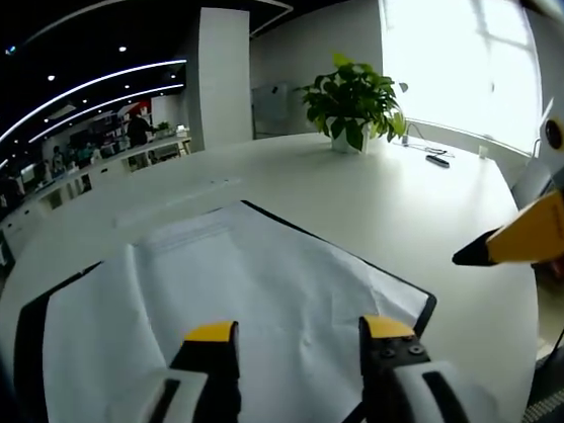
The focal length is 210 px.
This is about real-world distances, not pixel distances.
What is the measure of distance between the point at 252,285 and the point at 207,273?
0.049 meters

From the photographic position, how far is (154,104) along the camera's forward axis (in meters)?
4.807

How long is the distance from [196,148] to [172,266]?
2905mm

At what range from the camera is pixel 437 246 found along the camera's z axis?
213 mm

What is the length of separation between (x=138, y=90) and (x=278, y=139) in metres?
6.087

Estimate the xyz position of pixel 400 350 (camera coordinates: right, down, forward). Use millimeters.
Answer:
(51, 60, 67)

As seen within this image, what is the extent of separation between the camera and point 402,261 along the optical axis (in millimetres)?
199

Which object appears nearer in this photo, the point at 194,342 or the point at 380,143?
the point at 194,342

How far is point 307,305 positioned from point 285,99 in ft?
10.563

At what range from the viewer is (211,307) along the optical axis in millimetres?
152

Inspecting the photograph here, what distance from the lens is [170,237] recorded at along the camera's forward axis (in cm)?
24.9

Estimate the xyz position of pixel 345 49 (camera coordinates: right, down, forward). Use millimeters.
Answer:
(739, -2052, 2005)

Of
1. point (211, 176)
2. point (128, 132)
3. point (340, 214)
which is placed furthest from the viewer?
point (128, 132)

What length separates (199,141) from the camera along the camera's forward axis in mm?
2577

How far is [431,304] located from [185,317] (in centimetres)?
20.9

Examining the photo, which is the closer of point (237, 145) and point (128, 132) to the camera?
point (237, 145)

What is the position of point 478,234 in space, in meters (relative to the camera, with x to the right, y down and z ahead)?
(0.302, 0.030, 0.223)

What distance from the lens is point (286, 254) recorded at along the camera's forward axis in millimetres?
212

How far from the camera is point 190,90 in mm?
2393

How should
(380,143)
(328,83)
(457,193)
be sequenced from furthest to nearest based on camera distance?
(380,143)
(328,83)
(457,193)

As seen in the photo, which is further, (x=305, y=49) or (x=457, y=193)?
(x=305, y=49)

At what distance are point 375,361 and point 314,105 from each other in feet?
2.526

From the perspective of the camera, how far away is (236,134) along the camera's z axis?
108.94 inches
